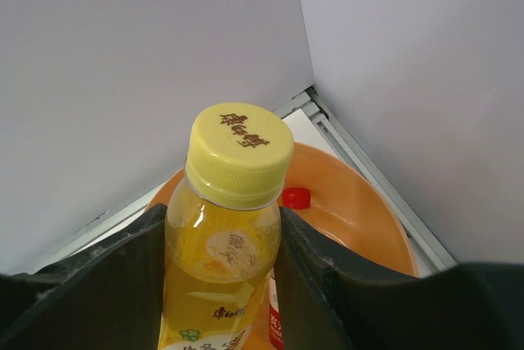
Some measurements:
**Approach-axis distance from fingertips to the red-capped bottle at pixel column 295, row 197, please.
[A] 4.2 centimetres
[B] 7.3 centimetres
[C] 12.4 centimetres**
[C]

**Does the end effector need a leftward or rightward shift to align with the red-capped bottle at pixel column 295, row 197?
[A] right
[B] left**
[A]

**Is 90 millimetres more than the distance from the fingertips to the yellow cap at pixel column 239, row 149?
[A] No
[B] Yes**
[B]

